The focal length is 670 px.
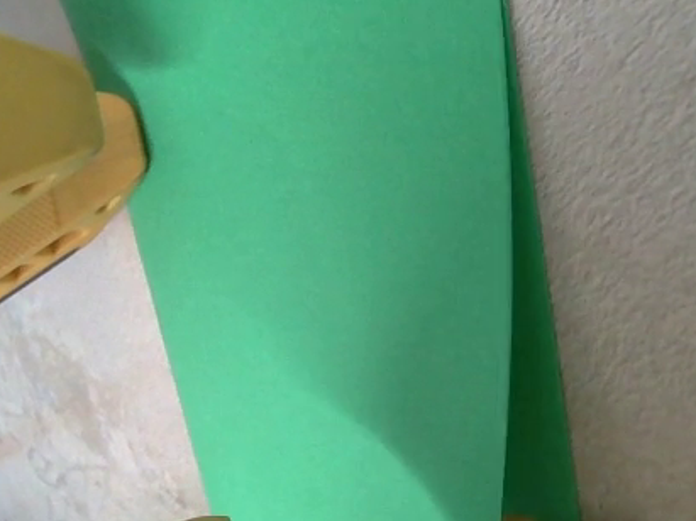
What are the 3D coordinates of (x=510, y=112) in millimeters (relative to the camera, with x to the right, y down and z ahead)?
(18, -16, 74)

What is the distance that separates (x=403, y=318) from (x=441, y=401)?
0.01 metres

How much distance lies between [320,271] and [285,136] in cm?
2.1

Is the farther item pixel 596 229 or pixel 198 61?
pixel 198 61

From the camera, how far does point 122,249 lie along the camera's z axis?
157 millimetres

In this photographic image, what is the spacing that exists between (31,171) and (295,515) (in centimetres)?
8.5

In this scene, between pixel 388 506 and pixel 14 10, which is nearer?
pixel 388 506

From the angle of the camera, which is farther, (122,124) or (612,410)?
(122,124)

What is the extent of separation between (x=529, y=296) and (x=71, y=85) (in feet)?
0.25

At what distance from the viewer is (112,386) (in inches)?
7.71

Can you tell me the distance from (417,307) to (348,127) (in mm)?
26

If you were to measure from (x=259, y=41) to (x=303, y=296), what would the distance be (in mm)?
40

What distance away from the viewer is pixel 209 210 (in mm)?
123

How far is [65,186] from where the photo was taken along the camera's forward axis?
129 mm

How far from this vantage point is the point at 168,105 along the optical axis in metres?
0.12

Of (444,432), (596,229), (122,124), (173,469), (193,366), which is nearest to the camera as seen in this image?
(596,229)

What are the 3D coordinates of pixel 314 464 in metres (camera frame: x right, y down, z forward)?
(-0.006, 0.039, 0.126)

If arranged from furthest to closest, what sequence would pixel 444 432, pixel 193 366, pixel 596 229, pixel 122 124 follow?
pixel 193 366, pixel 122 124, pixel 444 432, pixel 596 229

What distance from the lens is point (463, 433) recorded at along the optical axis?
94 millimetres

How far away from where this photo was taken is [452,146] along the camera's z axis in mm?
80

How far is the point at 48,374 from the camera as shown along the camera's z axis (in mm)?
240

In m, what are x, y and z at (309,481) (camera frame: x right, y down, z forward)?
(-0.008, 0.044, 0.129)

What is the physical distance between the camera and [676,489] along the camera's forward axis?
0.243 ft
